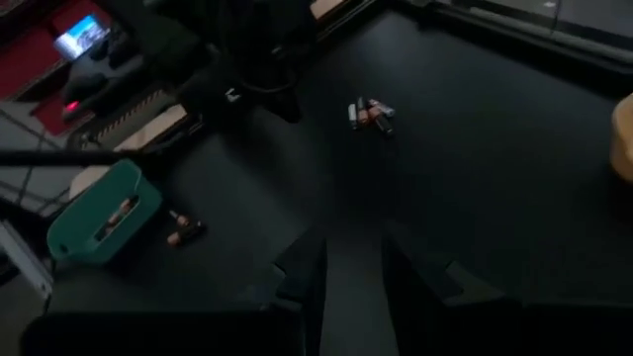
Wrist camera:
Judge whether the spot at (149, 126) lies more than 50 centimetres away from the camera. Return a boolean. -> True
hey which is further back, the spot at (587, 129) or the spot at (325, 77) -> The spot at (325, 77) is more distant.
Quick one: depth of the spot at (597, 233)? -> The camera is 25.2 centimetres from the spot at (597, 233).
Estimate the camera's range to the spot at (21, 324). -> Around 48.2 centimetres.
how far is the spot at (597, 233) from the spot at (149, 126) in real life -> About 74.7 centimetres.
Give me the range from the camera to the spot at (316, 120). -> It's about 47.1 centimetres away.
How far does the camera sit from the spot at (87, 253)? -> It's about 44.9 centimetres away.
